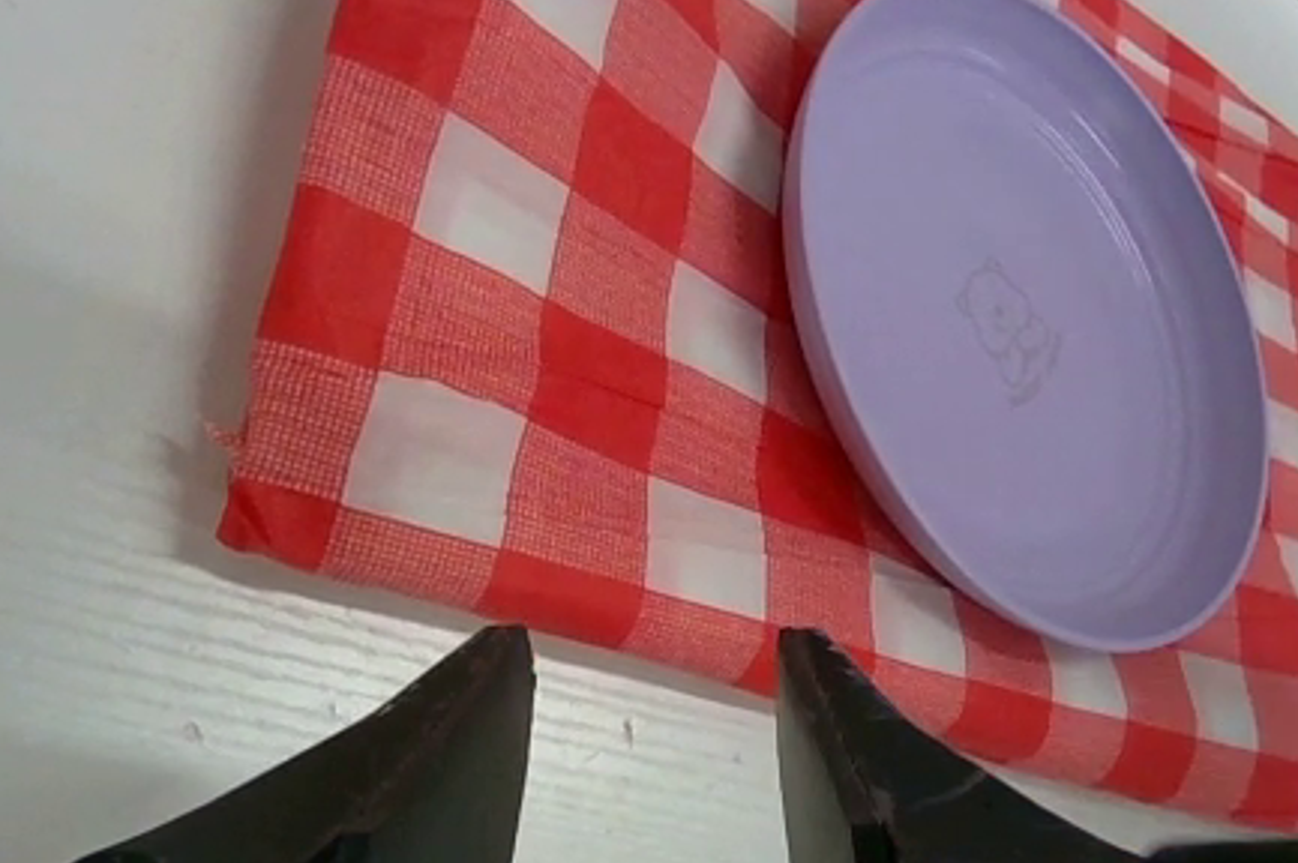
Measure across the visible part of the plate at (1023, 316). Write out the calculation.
True size: about 19.2 cm
Edges: (865, 2), (1181, 634)
Apparent size = sqrt((1181 - 865)^2 + (634 - 2)^2) = 707 px
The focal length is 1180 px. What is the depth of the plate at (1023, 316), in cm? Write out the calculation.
Distance from the camera = focal length * true size / apparent size = 1180 * 19.2 / 707 = 32.0 cm
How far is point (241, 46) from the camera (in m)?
0.23
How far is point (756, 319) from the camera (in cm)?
28.4
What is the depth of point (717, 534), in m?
0.26
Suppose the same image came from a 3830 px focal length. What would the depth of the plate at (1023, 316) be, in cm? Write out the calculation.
Distance from the camera = focal length * true size / apparent size = 3830 * 19.2 / 707 = 104.0 cm
